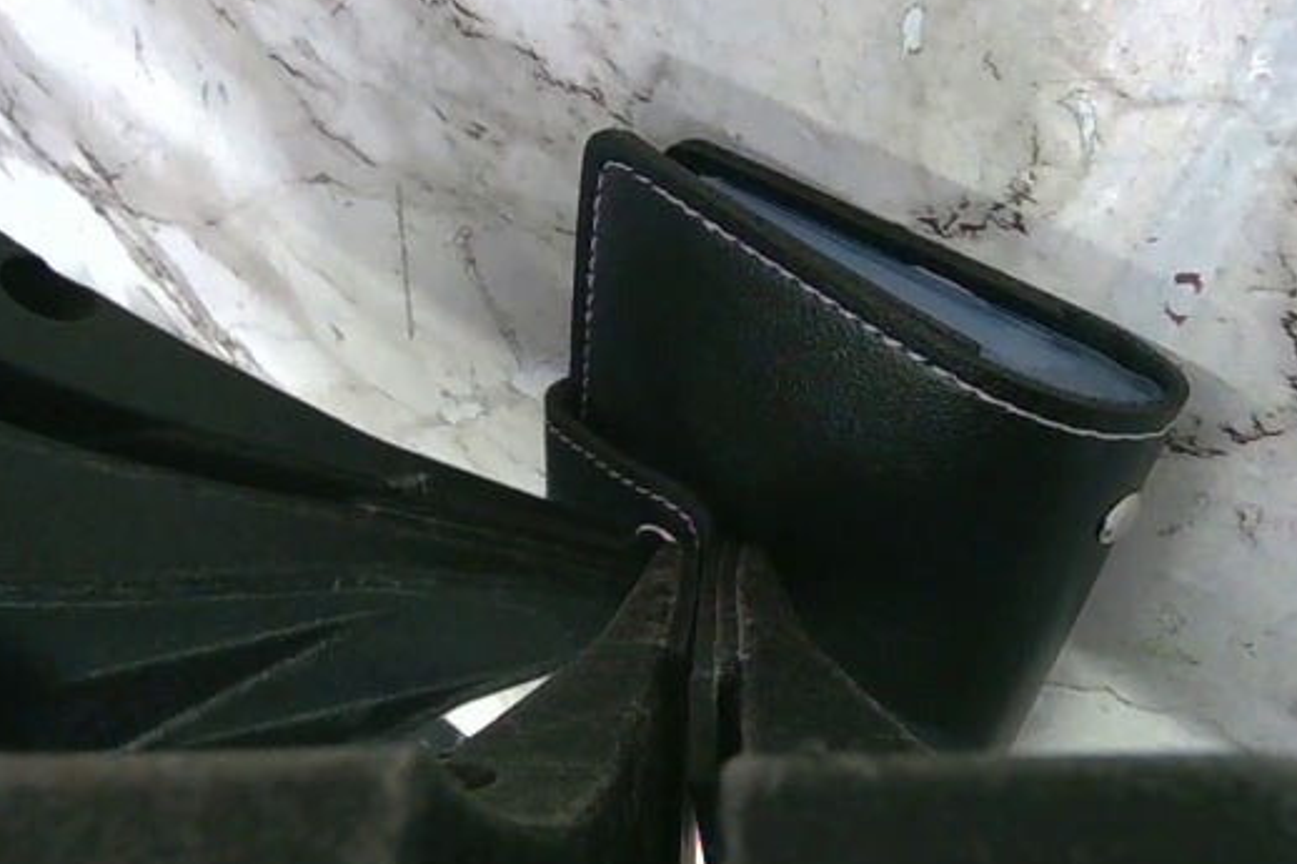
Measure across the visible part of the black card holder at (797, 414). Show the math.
Physical size ~ 7.4 cm
Opposite edges: (574, 325), (1098, 569)
Apparent size = sqrt((1098 - 574)**2 + (569 - 325)**2) = 578 px
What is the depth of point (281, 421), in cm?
12.5
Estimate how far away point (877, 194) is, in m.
0.130
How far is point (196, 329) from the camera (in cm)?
26.9
